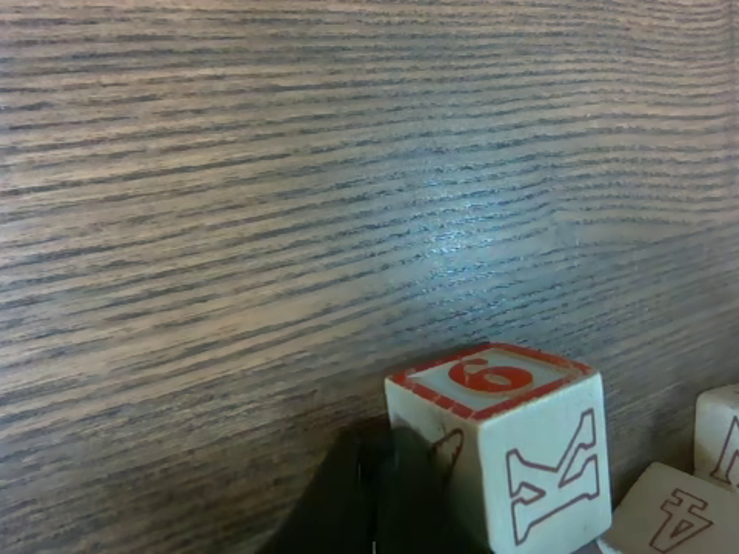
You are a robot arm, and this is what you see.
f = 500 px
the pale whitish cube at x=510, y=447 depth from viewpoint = 7.6 cm
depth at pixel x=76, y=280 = 7.8 cm
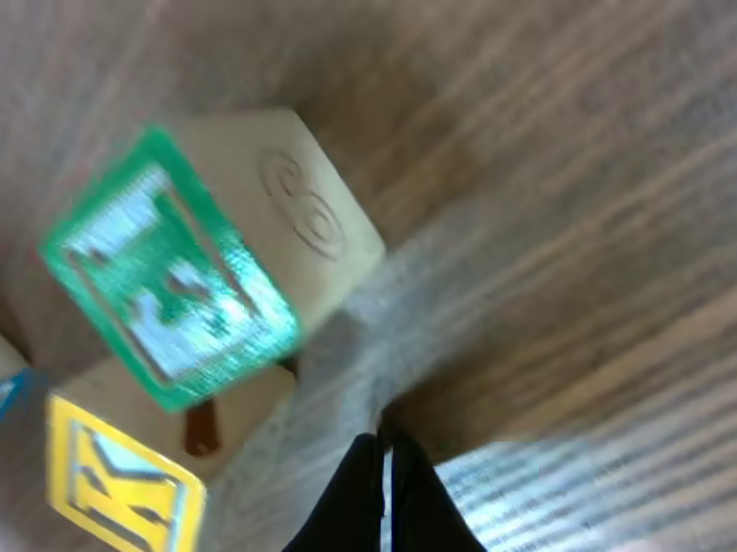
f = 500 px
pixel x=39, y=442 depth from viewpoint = 14.3 cm
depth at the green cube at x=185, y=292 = 6.1 cm
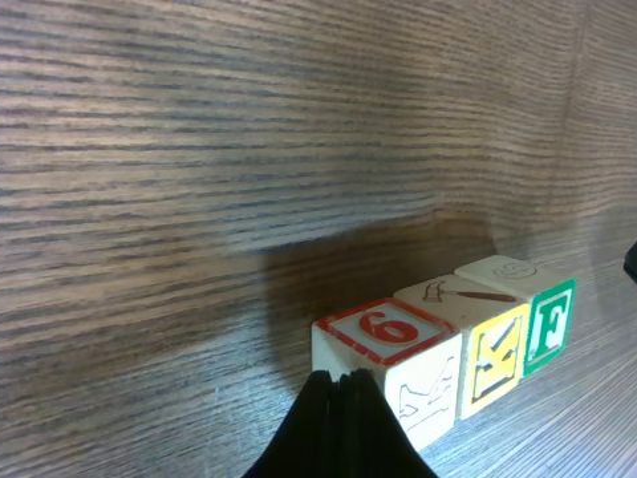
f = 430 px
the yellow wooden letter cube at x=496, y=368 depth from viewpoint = 12.1 cm
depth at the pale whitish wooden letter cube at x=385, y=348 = 10.3 cm
